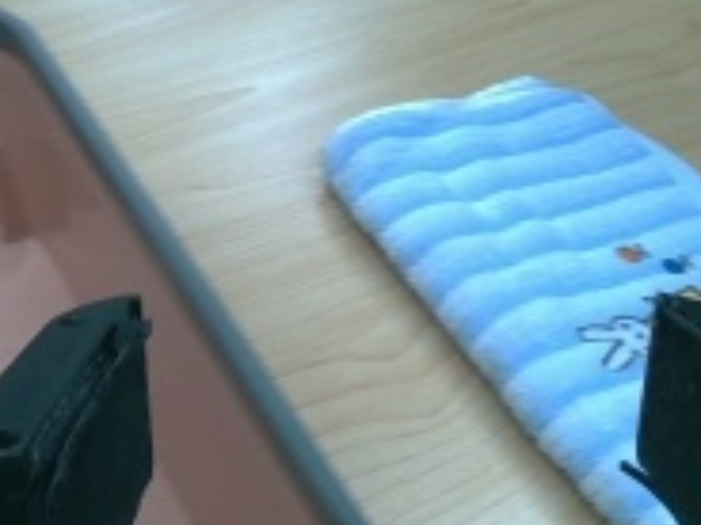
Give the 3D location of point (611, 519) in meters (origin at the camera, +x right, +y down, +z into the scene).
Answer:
(0.073, 0.073, 0.233)

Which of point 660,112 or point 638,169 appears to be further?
point 660,112

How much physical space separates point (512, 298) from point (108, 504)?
206 millimetres

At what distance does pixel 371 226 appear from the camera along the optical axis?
0.999ft

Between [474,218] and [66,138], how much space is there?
0.480 feet

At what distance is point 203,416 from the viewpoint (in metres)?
0.189

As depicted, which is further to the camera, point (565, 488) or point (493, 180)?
point (493, 180)

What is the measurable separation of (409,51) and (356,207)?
138 mm

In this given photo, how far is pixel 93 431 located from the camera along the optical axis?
7.9 cm

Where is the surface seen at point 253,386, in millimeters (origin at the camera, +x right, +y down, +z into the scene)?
(-19, 24, 157)

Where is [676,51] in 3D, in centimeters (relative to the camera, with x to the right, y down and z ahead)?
(16.8, -10.9, 44.3)

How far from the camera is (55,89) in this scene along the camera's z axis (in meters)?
0.218

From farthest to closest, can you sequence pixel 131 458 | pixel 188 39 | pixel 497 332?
1. pixel 188 39
2. pixel 497 332
3. pixel 131 458

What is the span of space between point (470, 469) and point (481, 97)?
0.561 ft

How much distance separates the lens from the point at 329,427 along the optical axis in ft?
0.843

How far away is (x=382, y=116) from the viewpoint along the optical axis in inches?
12.86

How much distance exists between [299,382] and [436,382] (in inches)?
1.79

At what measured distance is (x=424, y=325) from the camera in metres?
0.291

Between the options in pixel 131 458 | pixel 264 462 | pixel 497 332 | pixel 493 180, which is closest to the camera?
pixel 131 458

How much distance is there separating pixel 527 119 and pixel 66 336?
29.2 centimetres

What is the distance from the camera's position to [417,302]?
29.8cm

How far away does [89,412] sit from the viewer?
78 mm
